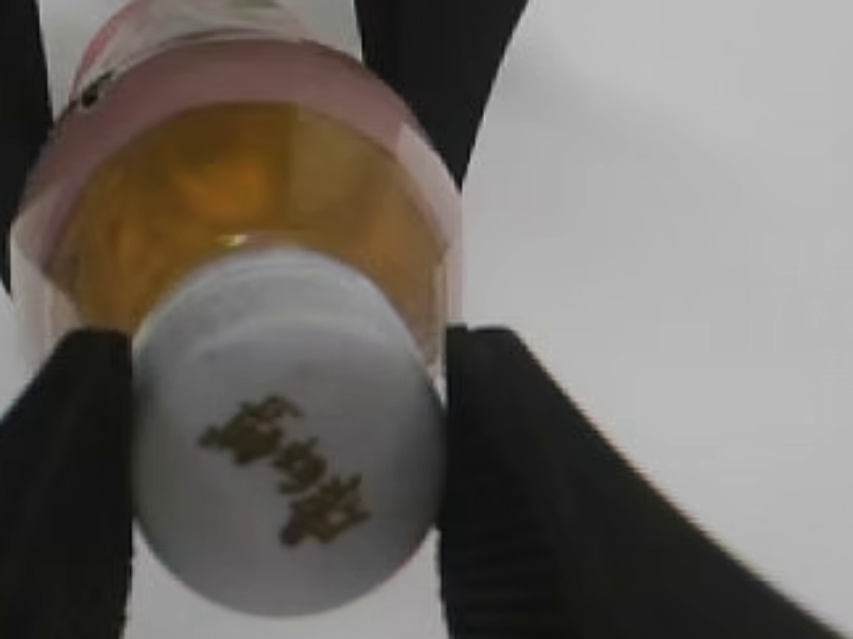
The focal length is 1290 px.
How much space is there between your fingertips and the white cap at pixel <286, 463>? 0.3 cm
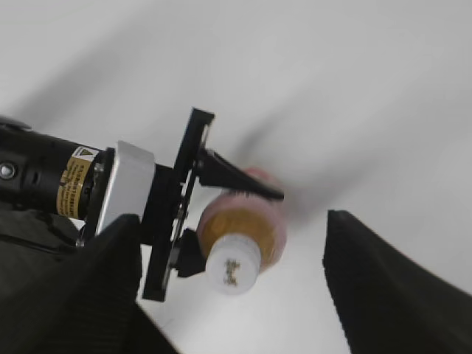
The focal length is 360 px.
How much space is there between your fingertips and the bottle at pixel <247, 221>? 14.0 cm
